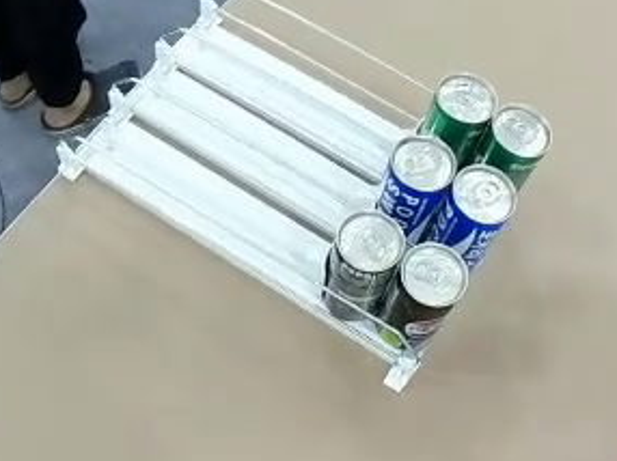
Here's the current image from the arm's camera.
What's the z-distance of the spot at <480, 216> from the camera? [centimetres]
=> 57.9
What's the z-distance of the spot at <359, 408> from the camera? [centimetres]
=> 65.1
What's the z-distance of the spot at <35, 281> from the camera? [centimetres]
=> 66.9
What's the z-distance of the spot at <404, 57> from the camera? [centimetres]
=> 81.7
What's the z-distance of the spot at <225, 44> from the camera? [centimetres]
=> 79.5
